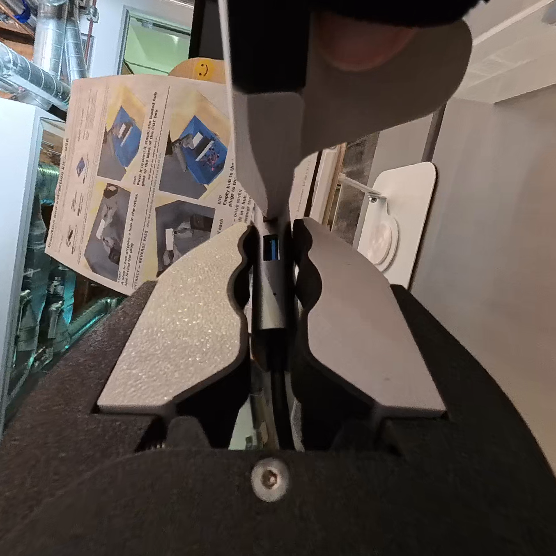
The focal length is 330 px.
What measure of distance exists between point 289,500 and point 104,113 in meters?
0.529

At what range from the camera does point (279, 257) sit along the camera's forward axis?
0.364 ft

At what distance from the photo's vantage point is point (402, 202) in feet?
1.457

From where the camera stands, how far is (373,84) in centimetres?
7.5

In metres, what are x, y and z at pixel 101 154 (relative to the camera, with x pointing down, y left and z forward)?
(-0.175, 0.246, 0.444)

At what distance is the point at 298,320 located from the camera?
3.94 inches

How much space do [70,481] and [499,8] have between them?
0.488 metres

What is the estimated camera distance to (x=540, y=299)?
248 mm

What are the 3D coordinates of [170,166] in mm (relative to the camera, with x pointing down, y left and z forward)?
(-142, 133, 398)

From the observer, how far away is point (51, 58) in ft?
8.802

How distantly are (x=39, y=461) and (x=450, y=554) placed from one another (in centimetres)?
6.3

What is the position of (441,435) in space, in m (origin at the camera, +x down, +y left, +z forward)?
(0.028, -0.029, 0.063)

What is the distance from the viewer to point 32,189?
2442mm

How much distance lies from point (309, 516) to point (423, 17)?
0.264 ft

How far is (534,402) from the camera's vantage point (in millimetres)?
245

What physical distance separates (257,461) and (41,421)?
40 millimetres

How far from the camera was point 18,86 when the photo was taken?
7.807ft
